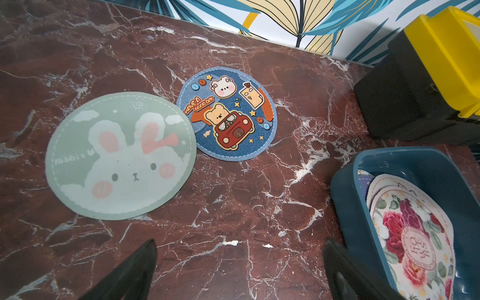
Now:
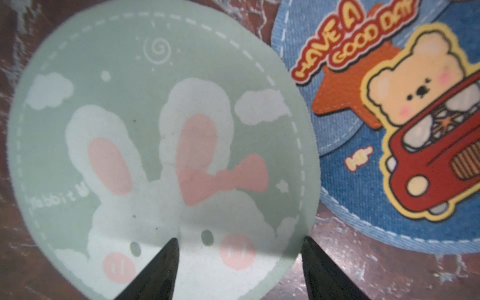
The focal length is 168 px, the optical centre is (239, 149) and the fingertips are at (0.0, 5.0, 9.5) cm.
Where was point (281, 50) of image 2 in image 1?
[179, 106]
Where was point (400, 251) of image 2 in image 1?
[228, 162]
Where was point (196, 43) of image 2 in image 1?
[152, 103]
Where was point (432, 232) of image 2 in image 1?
[234, 153]
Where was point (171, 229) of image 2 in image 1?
[136, 164]
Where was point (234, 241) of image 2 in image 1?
[165, 166]
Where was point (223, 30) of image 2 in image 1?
[161, 101]
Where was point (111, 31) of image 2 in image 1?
[120, 99]
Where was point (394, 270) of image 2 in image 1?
[228, 170]
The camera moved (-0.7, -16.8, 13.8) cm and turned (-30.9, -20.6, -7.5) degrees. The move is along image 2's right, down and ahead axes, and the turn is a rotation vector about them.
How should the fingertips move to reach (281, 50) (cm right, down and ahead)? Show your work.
In image 1: (179, 106)
Lens distortion: small, but non-square pixels can throw off triangulation
Depth ≈ 8.1 cm
Right of the camera ≈ 2.0 cm
Down from the camera ≈ -4.4 cm
Offset = (right, down, depth) - fingertips = (2.0, -4.4, 8.1) - (0.0, 5.0, 9.5) = (2.0, -9.4, -1.4) cm
Between the fingers? no
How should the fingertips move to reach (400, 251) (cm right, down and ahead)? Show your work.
In image 1: (228, 162)
Lens distortion: small
With the camera's turn undone = (228, 162) rotated by (30.9, 20.6, 7.5) degrees = (299, 65)
Shift in y = 65 - 251 = -186 px
Pixels from centre = 65 - 149 = -84 px
Depth = (focal length * move down - pixels from centre * move ahead) / shift = (168 * (-16.8) - (-84) * 13.8) / (-186) = (-2822.4 - (-1159.2)) / (-186) = -1663.2 / (-186) = 8.9 cm
Right of the camera ≈ 8.6 cm
Down from the camera ≈ 5.1 cm
Offset = (right, down, depth) - fingertips = (8.6, 5.1, 8.9) - (0.0, 5.0, 9.5) = (8.6, 0.1, -0.6) cm
Between the fingers? no
